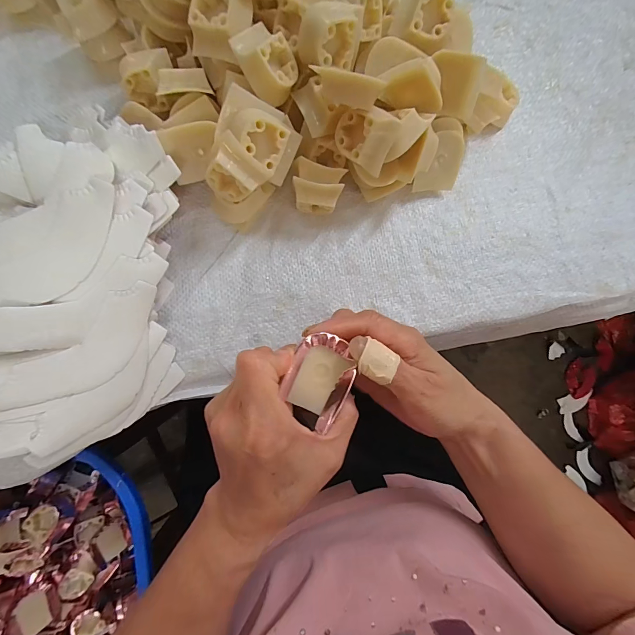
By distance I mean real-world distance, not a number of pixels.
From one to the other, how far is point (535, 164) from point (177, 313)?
346 millimetres

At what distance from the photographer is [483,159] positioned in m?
0.310

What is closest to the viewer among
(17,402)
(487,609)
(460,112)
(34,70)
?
(487,609)

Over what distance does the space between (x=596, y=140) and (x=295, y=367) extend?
36.5 cm

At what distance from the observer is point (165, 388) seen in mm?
257

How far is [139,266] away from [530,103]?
0.380 metres

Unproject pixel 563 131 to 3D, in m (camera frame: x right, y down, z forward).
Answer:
(0.233, -0.176, 0.318)

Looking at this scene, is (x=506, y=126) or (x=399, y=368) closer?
(x=399, y=368)

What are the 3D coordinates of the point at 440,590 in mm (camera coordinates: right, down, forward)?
(76, 168, 206)

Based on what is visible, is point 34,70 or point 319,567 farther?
point 34,70

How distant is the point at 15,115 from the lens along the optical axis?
0.282 meters

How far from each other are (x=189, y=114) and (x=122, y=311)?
0.147 meters

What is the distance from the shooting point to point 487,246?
0.975ft

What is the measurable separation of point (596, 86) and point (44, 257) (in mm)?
501

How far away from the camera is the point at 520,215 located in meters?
0.304

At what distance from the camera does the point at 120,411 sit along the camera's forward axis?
0.244 meters

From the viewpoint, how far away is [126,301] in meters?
0.233

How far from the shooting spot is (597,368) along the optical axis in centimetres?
101.9

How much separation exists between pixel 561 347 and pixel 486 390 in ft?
0.857

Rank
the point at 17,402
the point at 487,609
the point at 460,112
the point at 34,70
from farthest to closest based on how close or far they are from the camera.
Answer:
the point at 34,70 → the point at 460,112 → the point at 17,402 → the point at 487,609

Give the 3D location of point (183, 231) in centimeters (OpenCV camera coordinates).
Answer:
(-11.2, -7.2, 28.0)

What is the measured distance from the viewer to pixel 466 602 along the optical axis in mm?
199

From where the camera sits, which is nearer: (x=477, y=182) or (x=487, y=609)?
(x=487, y=609)
